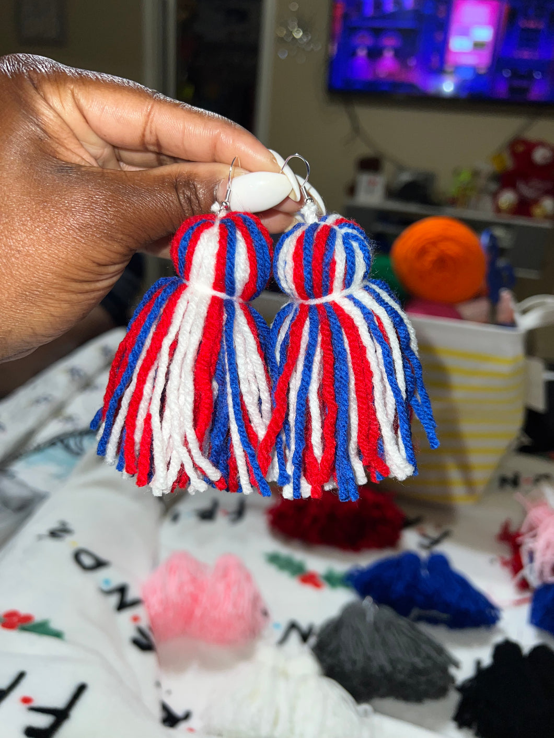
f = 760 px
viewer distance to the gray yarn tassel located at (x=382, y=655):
40 cm
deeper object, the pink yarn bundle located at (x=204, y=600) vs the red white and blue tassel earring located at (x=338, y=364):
the pink yarn bundle
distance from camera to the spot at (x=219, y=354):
28 cm
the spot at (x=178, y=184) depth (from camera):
30 cm
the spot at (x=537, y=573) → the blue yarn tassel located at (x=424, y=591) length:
7 cm
